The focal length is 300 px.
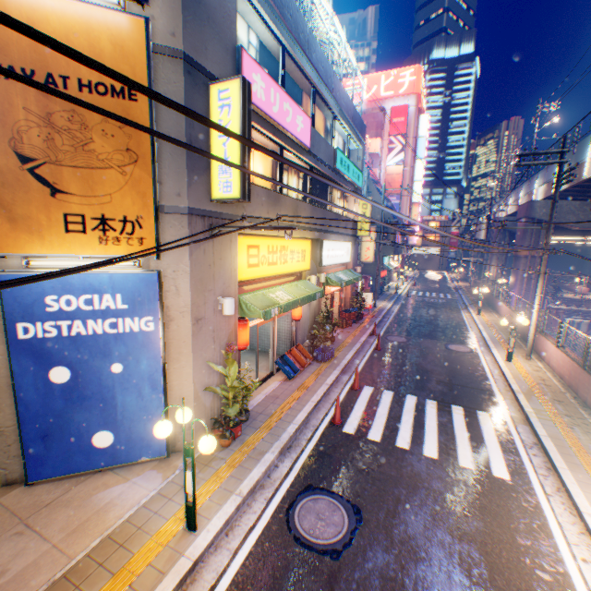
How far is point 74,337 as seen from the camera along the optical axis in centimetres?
589

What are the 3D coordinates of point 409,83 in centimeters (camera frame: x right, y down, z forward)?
(1790, -3326, 4638)

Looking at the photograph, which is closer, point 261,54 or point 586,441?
point 586,441

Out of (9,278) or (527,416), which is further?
(527,416)

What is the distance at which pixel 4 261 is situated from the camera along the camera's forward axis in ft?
18.0

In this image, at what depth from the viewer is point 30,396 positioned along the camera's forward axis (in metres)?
5.81

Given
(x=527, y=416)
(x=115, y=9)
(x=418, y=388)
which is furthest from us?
(x=418, y=388)

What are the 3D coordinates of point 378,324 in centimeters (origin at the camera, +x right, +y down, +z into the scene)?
(570, 201, 2038)

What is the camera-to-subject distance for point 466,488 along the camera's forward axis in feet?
21.9

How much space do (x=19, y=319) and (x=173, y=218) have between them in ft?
11.1

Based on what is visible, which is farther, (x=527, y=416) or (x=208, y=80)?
(x=527, y=416)

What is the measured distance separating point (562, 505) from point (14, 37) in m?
13.6

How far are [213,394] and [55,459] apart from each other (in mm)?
3378

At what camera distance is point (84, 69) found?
5246mm

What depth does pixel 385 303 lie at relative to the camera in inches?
1067

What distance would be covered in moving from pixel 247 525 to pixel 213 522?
2.09 ft

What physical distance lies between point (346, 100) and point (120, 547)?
1856 cm

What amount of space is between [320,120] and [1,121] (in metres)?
12.3

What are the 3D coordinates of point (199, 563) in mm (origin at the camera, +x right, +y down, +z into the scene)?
(-1602, 4454, 4906)

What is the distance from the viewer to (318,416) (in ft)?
30.3

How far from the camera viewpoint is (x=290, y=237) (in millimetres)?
6238

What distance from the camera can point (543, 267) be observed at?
526 inches

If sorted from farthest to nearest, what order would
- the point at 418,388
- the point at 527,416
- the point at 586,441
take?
the point at 418,388
the point at 527,416
the point at 586,441
